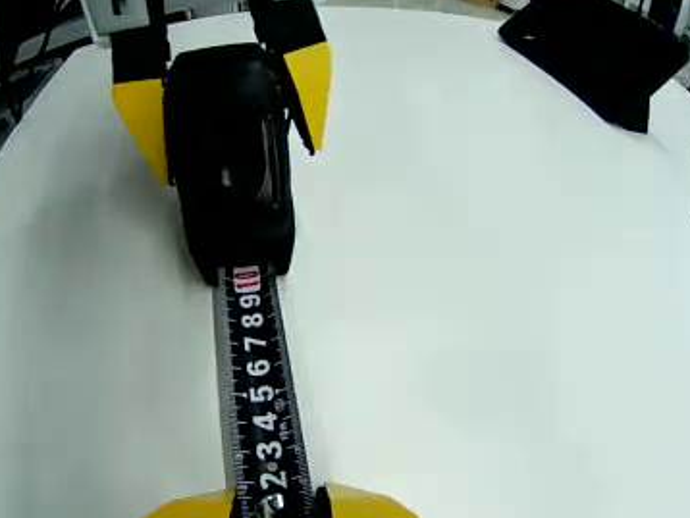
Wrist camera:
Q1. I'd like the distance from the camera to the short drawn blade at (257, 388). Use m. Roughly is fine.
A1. 0.13 m

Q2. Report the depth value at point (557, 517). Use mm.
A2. 116 mm

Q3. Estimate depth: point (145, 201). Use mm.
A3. 204 mm

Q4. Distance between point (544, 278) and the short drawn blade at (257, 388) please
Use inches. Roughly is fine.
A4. 6 in

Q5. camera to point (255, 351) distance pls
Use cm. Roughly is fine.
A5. 14 cm

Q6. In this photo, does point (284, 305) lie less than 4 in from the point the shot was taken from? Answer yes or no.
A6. no

